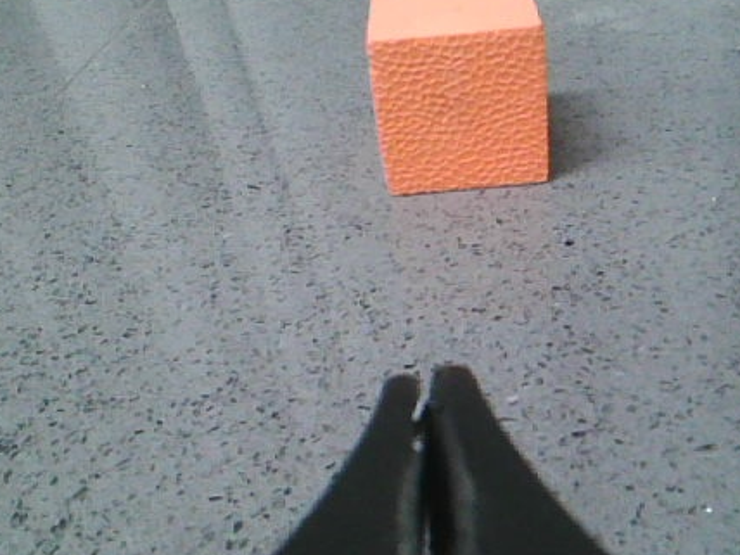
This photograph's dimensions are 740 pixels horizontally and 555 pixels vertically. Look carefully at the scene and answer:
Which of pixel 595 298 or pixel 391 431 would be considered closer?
pixel 391 431

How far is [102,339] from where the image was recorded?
0.273m

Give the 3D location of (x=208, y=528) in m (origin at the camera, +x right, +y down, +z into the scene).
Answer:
(-0.037, 0.057, 0.206)

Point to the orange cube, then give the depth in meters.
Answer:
[460, 80], 0.287 meters

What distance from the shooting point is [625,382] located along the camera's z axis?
0.222 m

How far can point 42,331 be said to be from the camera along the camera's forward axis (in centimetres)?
28.2

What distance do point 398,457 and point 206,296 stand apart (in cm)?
20.1

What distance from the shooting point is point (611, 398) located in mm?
218

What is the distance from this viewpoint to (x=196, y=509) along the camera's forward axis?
0.694 feet

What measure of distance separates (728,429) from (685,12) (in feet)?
0.986

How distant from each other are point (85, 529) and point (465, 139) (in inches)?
6.78

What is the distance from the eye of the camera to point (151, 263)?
30.6 centimetres

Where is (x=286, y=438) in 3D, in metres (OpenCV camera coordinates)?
(-0.021, 0.041, 0.225)

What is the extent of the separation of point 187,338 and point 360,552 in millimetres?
199

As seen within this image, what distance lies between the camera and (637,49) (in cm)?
40.2

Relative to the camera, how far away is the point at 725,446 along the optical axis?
0.199 meters

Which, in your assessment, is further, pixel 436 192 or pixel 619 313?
pixel 436 192

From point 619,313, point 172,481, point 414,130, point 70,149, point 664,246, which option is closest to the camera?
point 172,481
